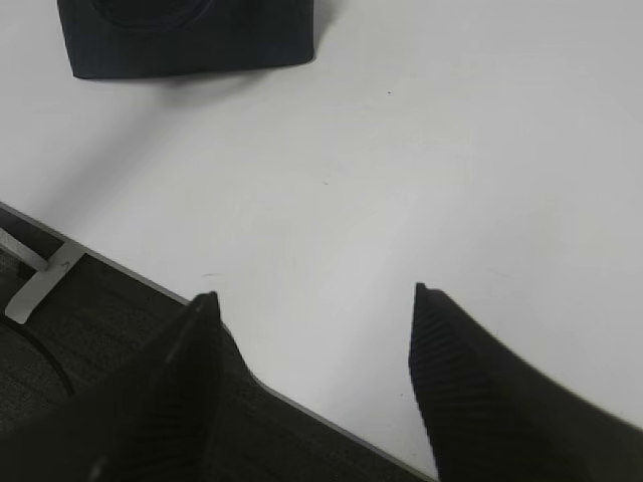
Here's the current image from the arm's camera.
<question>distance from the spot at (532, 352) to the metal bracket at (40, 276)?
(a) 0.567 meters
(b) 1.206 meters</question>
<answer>b</answer>
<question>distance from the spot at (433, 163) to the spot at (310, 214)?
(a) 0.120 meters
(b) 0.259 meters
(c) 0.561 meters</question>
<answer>a</answer>
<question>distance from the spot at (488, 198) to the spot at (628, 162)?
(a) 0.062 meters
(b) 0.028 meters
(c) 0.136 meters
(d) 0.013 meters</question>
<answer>c</answer>
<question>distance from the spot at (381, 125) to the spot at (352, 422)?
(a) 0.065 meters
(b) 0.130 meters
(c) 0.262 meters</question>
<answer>c</answer>
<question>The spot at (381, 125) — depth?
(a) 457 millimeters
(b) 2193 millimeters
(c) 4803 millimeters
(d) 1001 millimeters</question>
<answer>a</answer>
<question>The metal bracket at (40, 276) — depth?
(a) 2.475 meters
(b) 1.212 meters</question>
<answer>b</answer>
